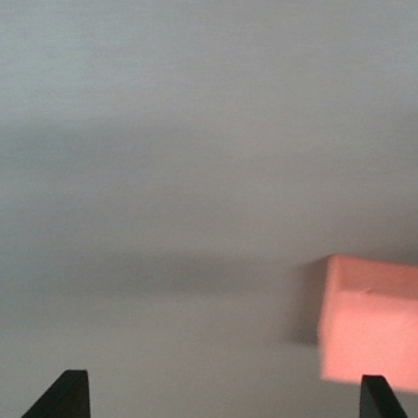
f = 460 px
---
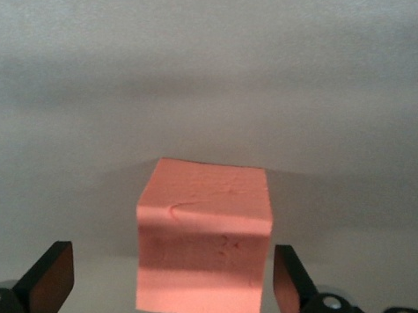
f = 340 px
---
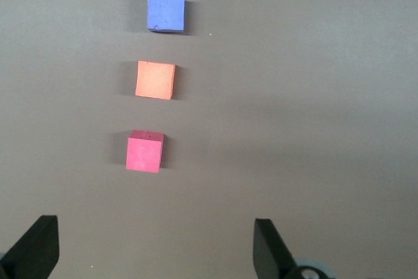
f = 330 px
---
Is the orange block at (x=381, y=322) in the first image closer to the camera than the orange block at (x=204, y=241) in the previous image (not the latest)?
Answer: no
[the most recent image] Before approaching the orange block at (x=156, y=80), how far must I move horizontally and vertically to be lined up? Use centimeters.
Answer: 3 left; 8 up
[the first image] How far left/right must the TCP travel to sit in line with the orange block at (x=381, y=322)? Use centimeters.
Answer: 8 right
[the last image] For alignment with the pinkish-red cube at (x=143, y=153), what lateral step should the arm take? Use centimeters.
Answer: 5 left
